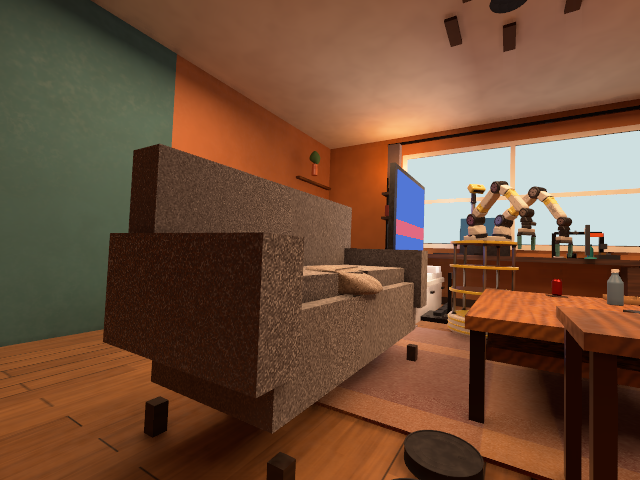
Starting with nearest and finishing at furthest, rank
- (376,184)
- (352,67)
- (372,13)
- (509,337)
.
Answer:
(509,337)
(372,13)
(352,67)
(376,184)

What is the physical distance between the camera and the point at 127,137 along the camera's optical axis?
2.866 m

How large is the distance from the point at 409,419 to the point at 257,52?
3.452 m

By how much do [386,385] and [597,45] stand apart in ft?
12.026

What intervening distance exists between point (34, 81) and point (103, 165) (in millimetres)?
701

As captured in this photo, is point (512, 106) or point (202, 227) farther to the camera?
point (512, 106)

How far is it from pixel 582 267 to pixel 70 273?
18.442ft

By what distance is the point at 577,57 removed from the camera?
3105 mm

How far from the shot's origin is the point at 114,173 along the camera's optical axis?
109.26 inches

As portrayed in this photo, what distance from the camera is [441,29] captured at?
279.2 centimetres

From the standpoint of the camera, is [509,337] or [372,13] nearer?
[509,337]

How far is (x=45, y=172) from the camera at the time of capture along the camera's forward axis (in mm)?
2363

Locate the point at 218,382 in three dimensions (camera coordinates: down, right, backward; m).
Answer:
(0.374, -0.266, -0.816)

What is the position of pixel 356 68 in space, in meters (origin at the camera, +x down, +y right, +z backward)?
(-1.890, 0.402, -3.425)

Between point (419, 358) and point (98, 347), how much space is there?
7.504 ft

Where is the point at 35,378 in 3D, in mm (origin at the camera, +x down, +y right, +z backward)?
(750, -1540, -1682)

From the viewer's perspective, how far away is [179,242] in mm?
934

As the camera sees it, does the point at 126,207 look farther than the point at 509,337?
Yes

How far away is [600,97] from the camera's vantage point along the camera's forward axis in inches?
151.11

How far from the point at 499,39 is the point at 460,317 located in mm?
2603

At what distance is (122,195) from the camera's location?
283.4cm

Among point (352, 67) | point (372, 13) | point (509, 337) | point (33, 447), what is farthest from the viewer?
point (352, 67)

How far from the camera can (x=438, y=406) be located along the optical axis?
1.487 meters
